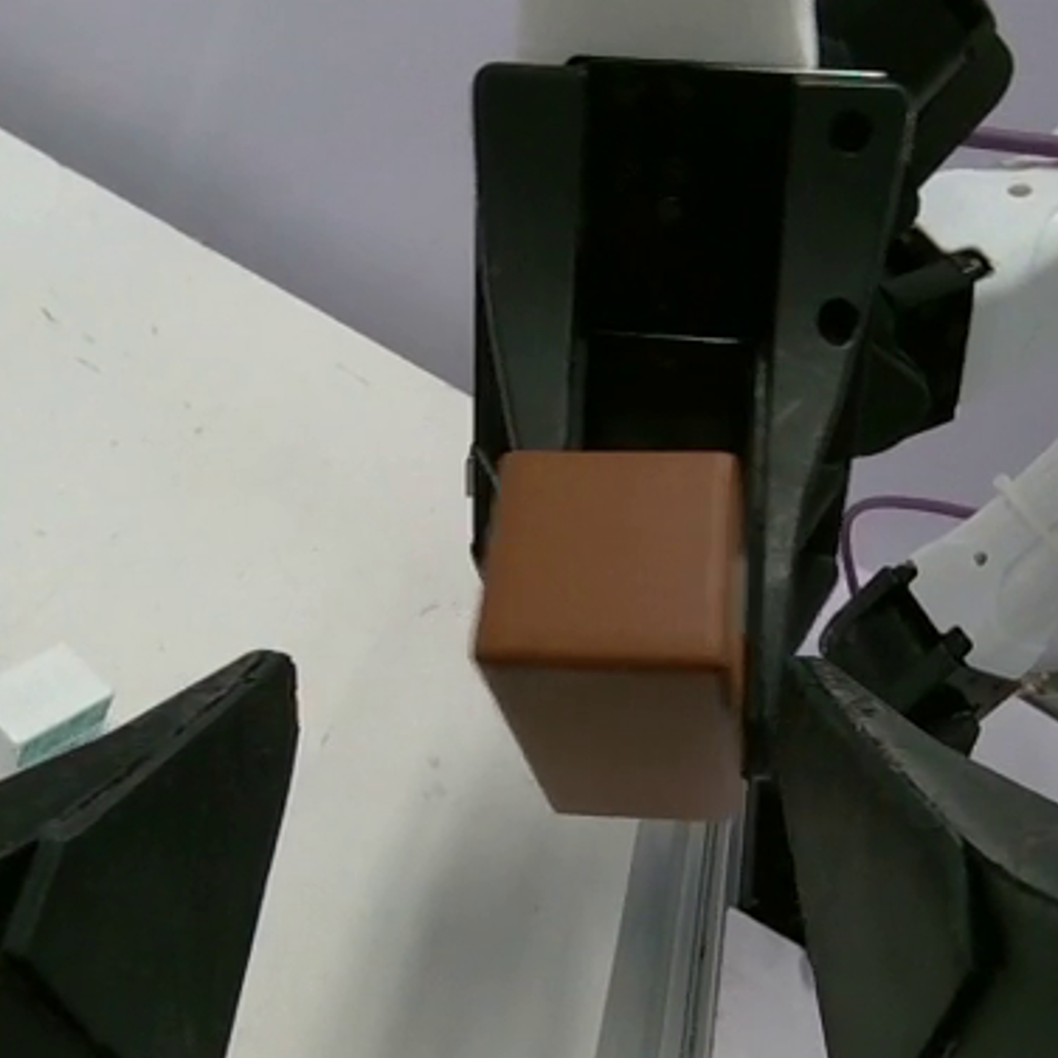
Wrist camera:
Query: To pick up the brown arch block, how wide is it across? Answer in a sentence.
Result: A grasp on the brown arch block requires a jaw opening of about 0.030 m.
